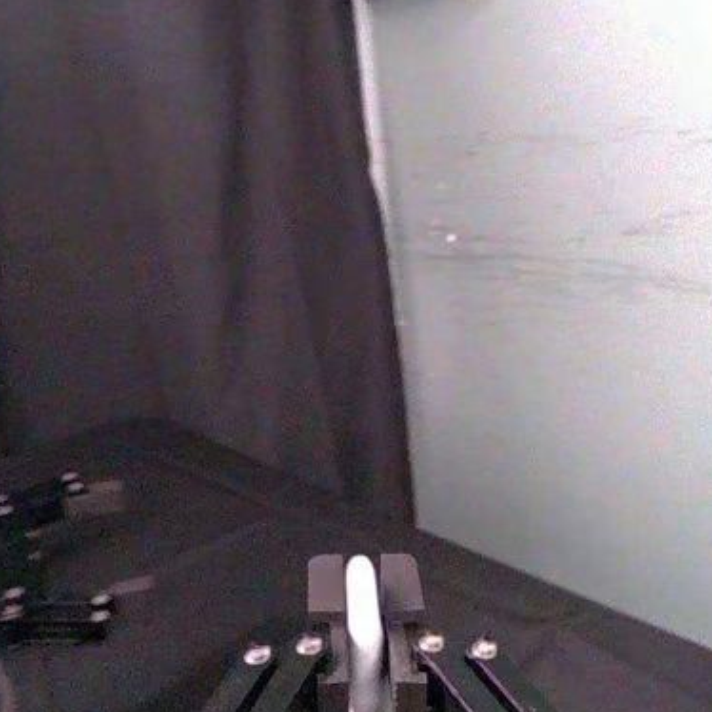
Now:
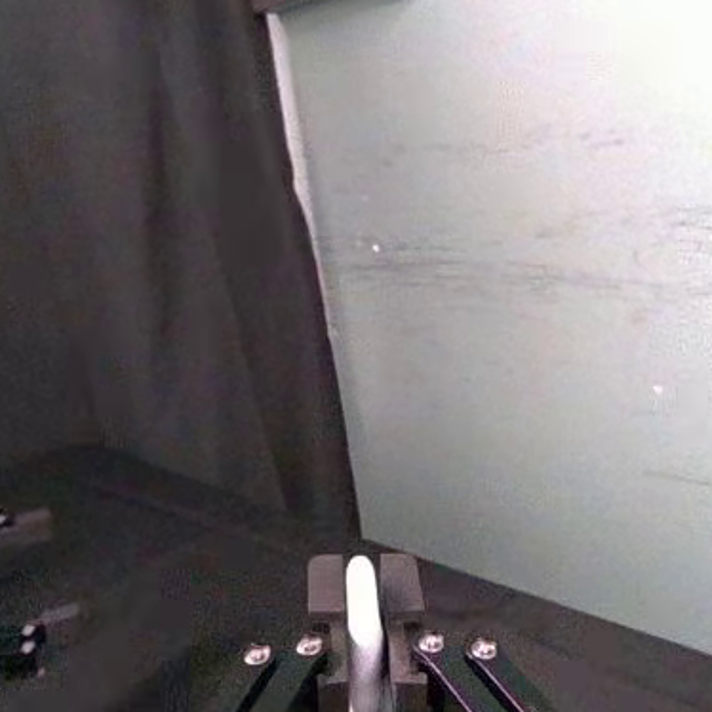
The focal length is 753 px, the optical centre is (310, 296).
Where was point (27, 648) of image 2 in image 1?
[98, 617]
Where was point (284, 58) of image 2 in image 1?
[368, 39]
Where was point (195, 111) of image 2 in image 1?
[275, 91]
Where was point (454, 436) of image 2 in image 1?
[520, 434]
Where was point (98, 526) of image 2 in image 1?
[162, 499]
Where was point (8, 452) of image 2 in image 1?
[76, 420]
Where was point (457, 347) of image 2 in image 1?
[530, 343]
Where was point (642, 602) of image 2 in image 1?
[710, 619]
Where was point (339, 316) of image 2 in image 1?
[408, 305]
